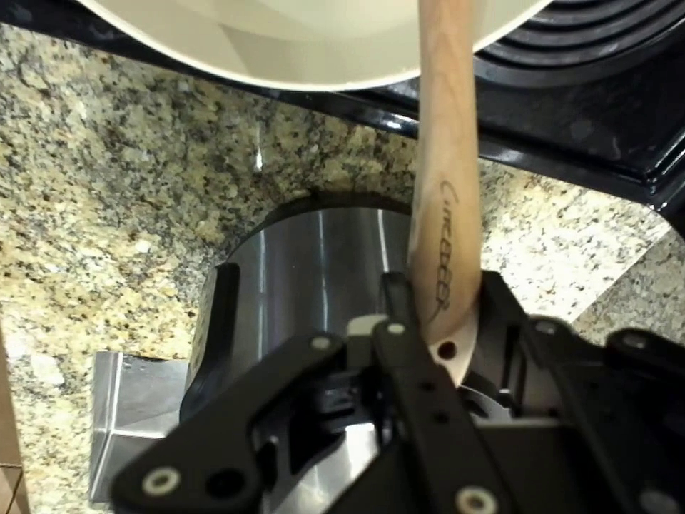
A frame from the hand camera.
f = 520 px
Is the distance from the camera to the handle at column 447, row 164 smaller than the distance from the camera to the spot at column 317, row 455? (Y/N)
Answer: N.
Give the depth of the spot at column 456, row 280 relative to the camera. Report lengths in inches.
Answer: 6.2in.
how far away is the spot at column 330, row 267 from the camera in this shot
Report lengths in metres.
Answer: 0.369m.
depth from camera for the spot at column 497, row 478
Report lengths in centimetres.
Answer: 7.3cm.
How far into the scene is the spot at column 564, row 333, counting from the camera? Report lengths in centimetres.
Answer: 12.5cm.
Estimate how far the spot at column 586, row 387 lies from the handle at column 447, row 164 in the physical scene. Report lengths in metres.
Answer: 0.085m.
